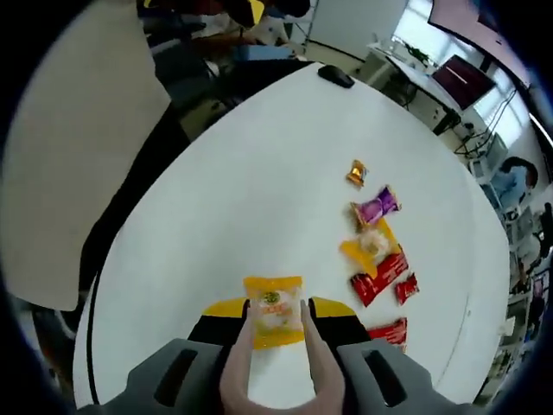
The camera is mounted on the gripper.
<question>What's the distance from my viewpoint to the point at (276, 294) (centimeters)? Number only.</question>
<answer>15.0</answer>
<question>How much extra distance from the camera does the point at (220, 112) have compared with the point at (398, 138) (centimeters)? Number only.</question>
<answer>66.1</answer>
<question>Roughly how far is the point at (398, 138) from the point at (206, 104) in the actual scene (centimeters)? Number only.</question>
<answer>115.6</answer>
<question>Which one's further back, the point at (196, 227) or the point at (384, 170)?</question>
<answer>point at (384, 170)</answer>
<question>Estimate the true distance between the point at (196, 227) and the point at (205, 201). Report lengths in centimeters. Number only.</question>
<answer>3.1</answer>
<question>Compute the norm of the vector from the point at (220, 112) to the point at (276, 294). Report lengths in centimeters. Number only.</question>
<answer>112.9</answer>
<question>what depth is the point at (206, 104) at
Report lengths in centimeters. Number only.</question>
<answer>99.1</answer>
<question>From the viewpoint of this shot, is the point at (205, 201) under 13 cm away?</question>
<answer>no</answer>
